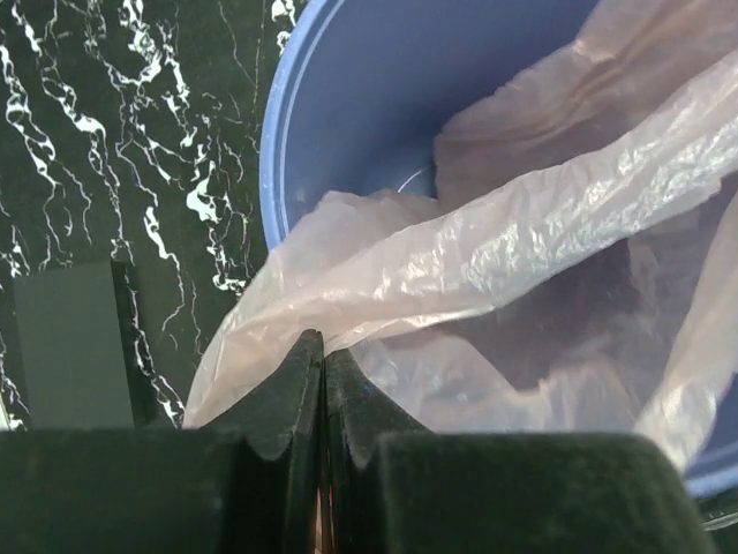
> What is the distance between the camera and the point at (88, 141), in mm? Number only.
466
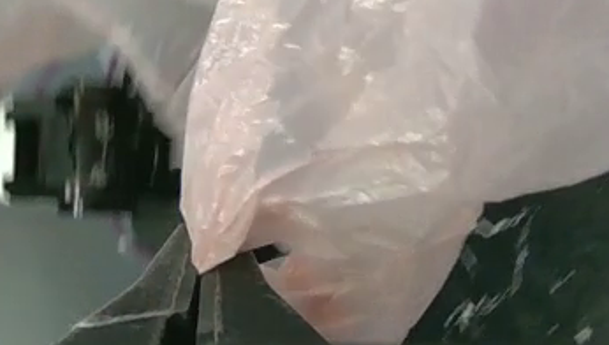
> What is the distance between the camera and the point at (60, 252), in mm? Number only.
698
